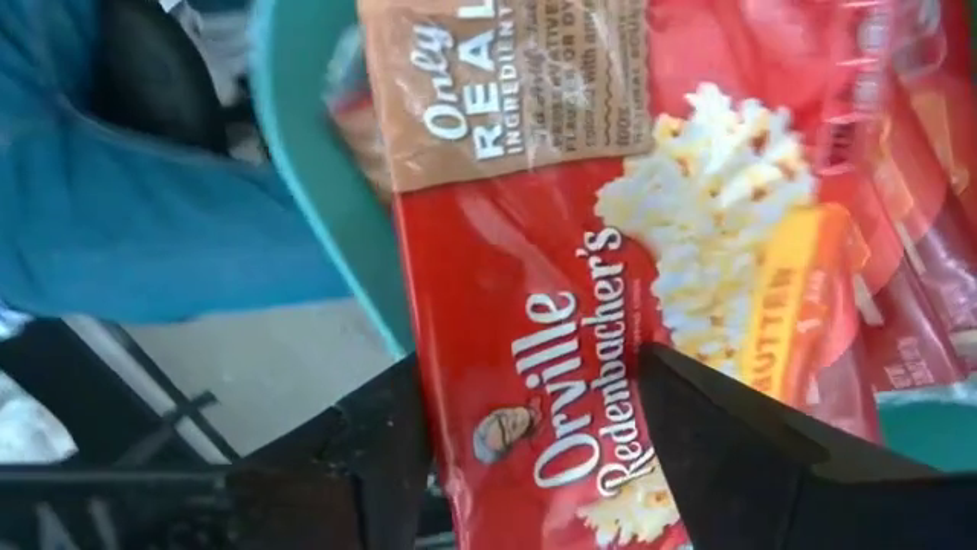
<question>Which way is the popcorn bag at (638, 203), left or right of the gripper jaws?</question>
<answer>Right</answer>
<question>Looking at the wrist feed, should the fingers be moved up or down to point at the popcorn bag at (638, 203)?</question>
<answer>Up</answer>
